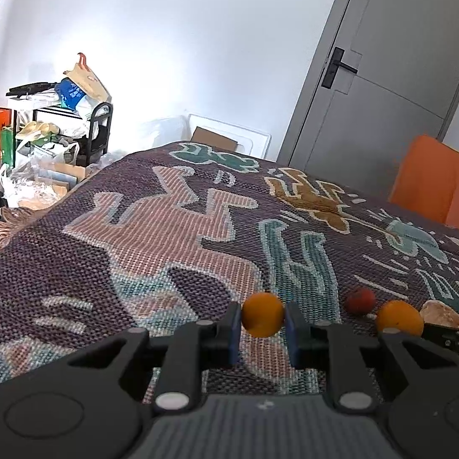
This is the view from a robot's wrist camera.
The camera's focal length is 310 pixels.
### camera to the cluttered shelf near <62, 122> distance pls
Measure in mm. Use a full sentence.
The distance between the lens and the cluttered shelf near <62, 122> is 1363 millimeters.

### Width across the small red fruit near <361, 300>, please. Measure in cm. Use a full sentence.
The physical width of the small red fruit near <361, 300> comes out to 2.6 centimeters.

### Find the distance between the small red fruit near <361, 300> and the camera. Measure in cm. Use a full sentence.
The camera sees the small red fruit near <361, 300> at a depth of 22.7 centimeters.

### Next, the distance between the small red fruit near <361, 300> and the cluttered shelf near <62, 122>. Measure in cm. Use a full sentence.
The vector from the small red fruit near <361, 300> to the cluttered shelf near <62, 122> has a length of 176.2 centimeters.

